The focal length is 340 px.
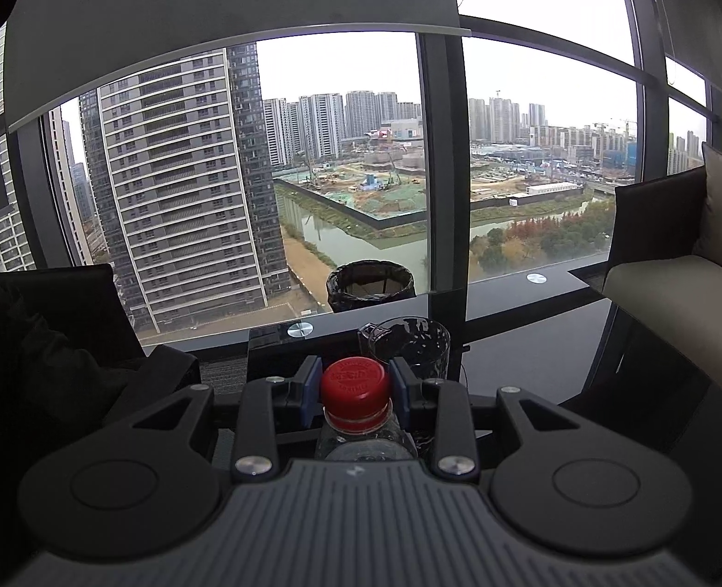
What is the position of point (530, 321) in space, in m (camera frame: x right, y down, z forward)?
(0.279, 0.047, 0.522)

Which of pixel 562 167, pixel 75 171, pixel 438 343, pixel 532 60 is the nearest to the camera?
pixel 438 343

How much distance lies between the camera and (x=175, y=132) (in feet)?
3.142

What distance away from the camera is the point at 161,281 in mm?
1181

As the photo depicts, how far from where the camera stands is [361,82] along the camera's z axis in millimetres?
1043

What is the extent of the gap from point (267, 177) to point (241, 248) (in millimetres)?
278

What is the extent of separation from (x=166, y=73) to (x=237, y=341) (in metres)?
1.055

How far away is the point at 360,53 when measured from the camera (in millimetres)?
989

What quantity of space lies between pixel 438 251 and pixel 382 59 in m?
0.770

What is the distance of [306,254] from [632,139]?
2.010 metres

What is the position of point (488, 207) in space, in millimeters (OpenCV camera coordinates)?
(541, -361, 1363)

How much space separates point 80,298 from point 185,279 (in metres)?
0.757

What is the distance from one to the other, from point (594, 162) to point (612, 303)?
1.376 meters

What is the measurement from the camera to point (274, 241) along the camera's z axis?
48.65 inches

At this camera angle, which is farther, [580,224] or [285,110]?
[580,224]

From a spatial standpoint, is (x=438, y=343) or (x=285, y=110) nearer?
(x=438, y=343)

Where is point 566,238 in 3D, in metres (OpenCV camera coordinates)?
(1.087, -0.280, 1.580)

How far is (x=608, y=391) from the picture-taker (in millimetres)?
359

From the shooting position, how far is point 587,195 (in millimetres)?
1503

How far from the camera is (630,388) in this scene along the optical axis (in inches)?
13.78

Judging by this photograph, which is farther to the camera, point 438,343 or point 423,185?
point 423,185

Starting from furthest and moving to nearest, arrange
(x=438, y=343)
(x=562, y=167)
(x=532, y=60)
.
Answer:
(x=562, y=167)
(x=532, y=60)
(x=438, y=343)

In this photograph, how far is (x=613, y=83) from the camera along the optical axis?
124.0 centimetres
